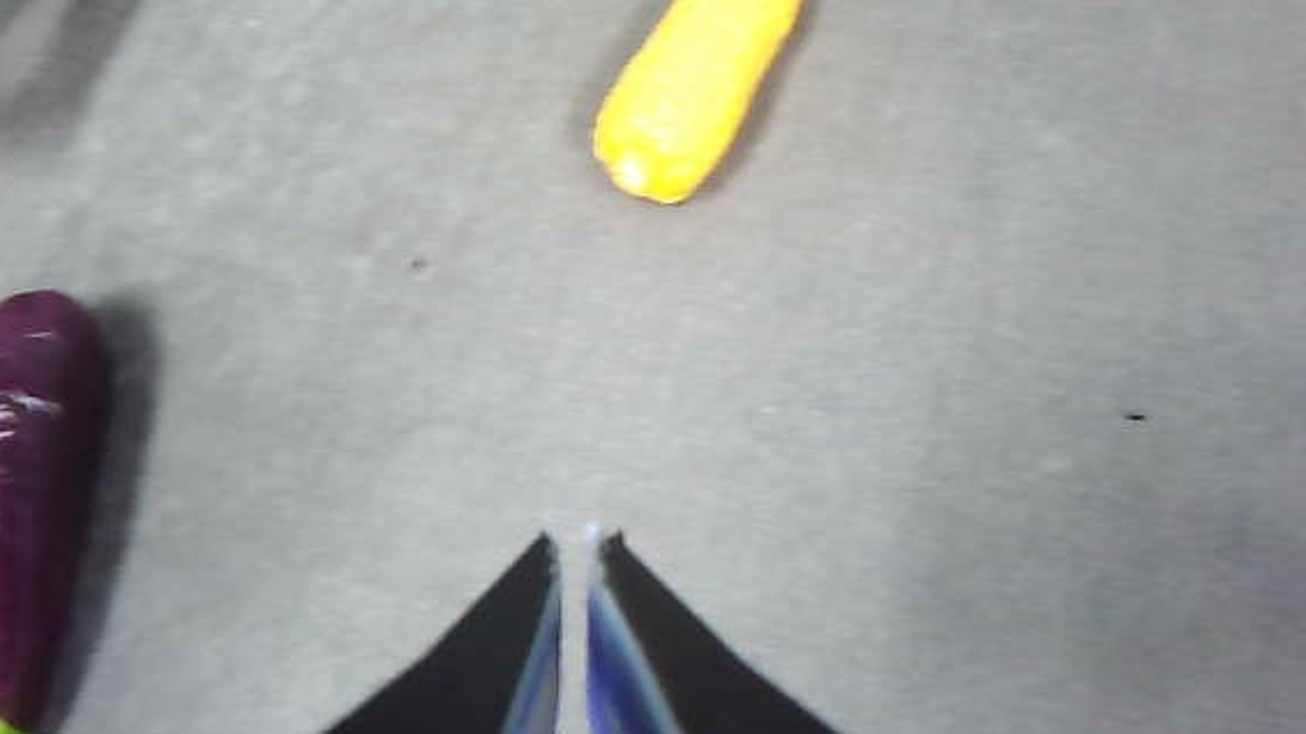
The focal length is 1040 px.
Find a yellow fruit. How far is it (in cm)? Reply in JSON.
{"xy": [677, 105], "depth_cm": 35.2}
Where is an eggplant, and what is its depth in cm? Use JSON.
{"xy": [38, 365], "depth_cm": 33.4}
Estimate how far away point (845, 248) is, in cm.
36.5
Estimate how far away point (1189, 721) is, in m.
0.287
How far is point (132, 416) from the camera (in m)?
0.368
